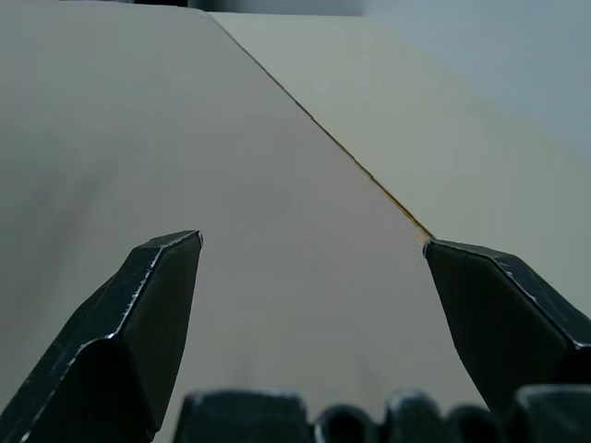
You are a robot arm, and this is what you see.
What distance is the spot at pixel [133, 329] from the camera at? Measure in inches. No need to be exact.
The distance between the lens and the spot at pixel [133, 329] is 2 inches.
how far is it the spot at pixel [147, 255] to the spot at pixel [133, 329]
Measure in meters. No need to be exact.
Measured in 3D, the distance from the spot at pixel [147, 255] to the spot at pixel [133, 329] is 0.02 meters.
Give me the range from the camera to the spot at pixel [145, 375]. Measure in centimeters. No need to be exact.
Relative to the camera, the spot at pixel [145, 375] sits at a depth of 6 centimeters.
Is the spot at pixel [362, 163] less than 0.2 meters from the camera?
No
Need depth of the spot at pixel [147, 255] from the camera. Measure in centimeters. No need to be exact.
The z-distance from the camera to the spot at pixel [147, 255] is 7 centimeters.
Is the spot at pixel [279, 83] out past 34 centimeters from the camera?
Yes
